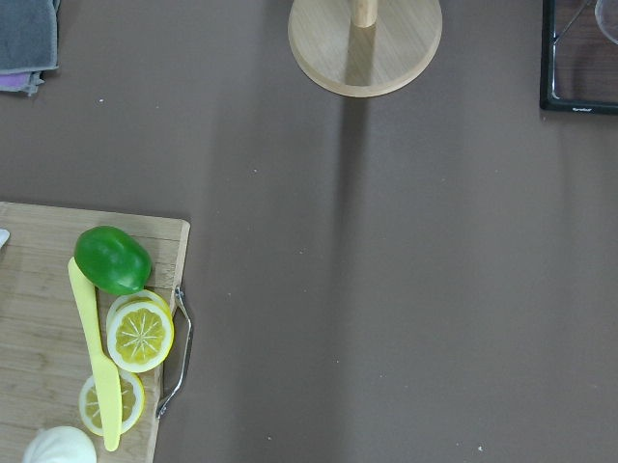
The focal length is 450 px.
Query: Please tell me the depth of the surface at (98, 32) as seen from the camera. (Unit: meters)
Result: 0.475 meters.
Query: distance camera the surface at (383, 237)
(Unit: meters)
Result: 0.410 meters.
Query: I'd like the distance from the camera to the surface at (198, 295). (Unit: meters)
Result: 0.416 meters.
